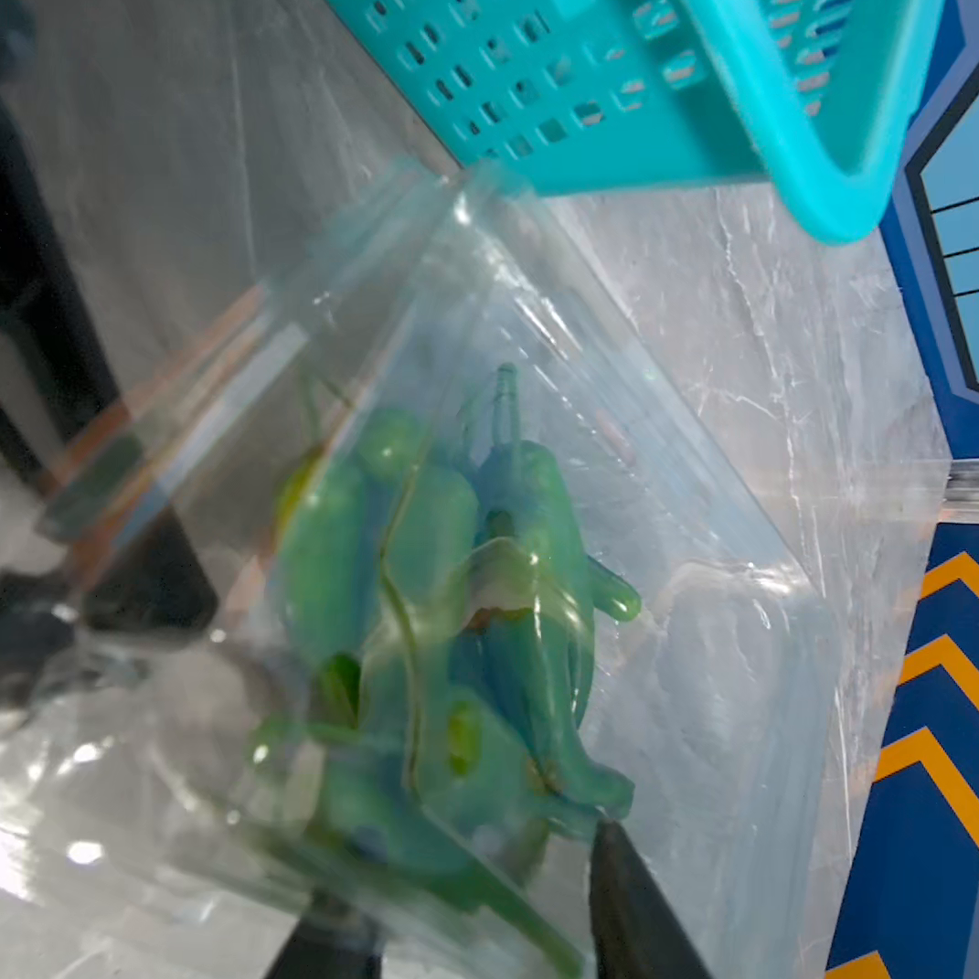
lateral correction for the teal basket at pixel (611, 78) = right
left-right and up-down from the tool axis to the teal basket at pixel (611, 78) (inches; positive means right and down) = [1.1, -4.2]
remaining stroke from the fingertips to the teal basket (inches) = 4.1
